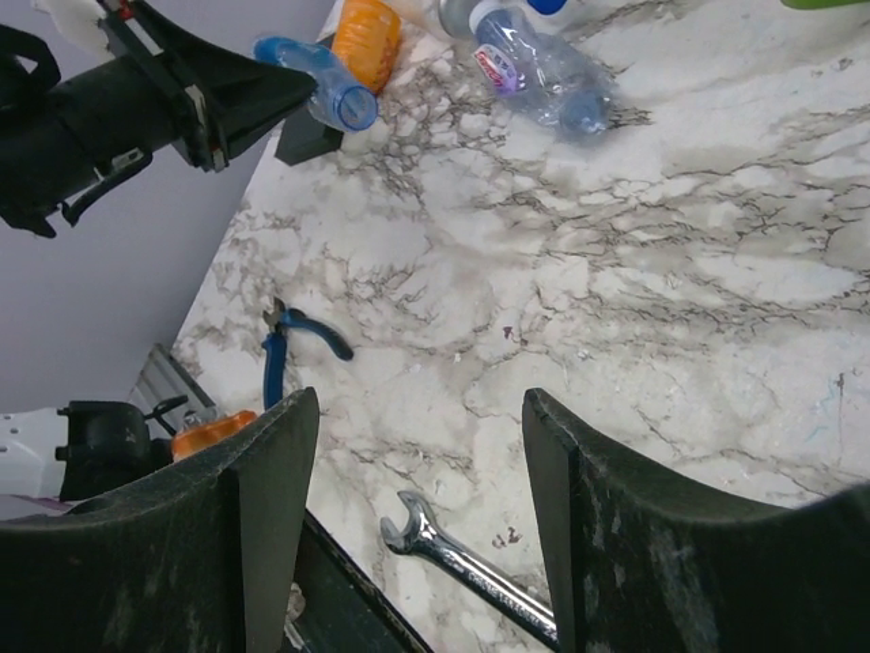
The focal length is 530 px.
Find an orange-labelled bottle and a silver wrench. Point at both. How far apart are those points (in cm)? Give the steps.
Orange-labelled bottle: at (370, 26), depth ≈ 54.9 cm
Silver wrench: at (424, 540), depth ≈ 36.4 cm
Offset in the image plane ≈ 46.4 cm
Depth offset = 54.9 - 36.4 = 18.5 cm
Distance = √(offset in the image plane² + depth offset²) = √(46.4² + 18.5²) = 50.0 cm
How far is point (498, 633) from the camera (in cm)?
31.7
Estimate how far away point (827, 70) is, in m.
0.292
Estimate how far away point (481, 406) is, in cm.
37.5
